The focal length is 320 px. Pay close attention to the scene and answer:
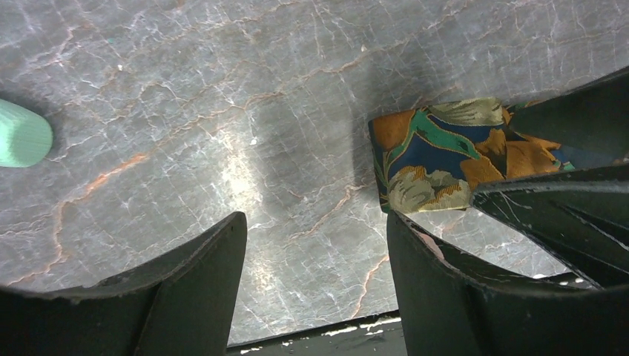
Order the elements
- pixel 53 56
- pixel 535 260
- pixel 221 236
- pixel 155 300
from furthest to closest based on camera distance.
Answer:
pixel 535 260 > pixel 53 56 > pixel 221 236 > pixel 155 300

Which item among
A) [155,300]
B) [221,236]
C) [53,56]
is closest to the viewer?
[155,300]

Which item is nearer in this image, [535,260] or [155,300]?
[155,300]

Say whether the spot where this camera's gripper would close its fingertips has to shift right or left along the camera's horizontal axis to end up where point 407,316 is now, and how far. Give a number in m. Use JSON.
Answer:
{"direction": "right", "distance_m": 0.033}

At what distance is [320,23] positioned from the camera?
0.754ft

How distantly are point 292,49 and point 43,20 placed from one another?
170 mm

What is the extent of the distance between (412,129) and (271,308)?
18.0cm

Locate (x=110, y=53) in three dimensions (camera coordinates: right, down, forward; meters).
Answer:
(-0.147, -0.088, 0.223)

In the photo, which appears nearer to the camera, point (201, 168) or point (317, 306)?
point (201, 168)

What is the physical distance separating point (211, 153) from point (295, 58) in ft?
0.307

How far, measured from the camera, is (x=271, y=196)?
24.7cm

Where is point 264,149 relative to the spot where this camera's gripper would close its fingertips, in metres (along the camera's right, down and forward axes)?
(-0.039, -0.041, 0.092)

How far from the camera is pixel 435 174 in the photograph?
0.610ft

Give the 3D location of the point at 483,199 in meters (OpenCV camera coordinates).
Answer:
(0.076, 0.009, 0.148)

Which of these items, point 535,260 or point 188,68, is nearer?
point 188,68

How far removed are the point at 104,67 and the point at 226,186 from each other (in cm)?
11.9

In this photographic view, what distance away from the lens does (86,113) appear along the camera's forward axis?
22.8 centimetres

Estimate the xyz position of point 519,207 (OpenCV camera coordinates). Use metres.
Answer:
(0.087, 0.012, 0.138)

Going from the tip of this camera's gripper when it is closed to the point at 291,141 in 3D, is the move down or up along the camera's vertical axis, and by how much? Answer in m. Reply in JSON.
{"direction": "up", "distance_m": 0.047}

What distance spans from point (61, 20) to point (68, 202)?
12.9cm

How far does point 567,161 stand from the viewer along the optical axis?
0.229 metres

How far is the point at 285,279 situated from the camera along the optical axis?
0.259 metres

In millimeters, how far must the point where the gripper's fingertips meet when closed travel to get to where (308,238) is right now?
109

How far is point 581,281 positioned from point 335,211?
22.3 cm

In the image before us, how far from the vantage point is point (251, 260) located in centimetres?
25.4

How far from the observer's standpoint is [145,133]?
0.766ft

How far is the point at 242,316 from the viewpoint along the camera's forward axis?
0.858 ft
